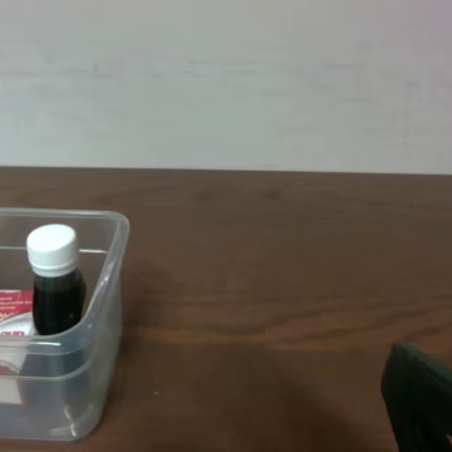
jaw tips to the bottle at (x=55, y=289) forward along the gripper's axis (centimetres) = 13.3
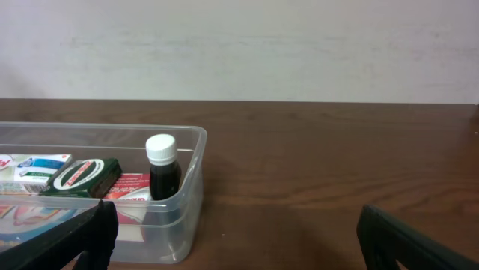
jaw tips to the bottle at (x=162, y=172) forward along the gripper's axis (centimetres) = 13.3
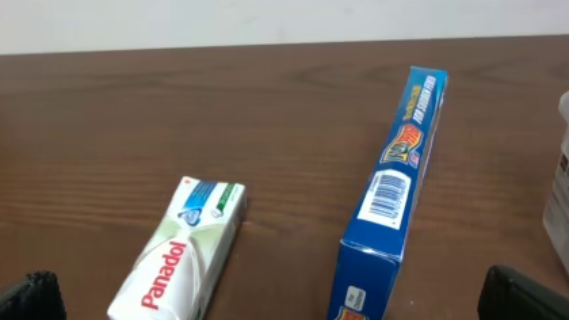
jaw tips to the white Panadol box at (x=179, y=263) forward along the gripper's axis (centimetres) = 14.0
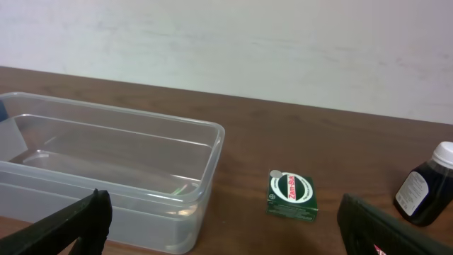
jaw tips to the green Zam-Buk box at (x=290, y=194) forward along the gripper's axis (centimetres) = 16.3
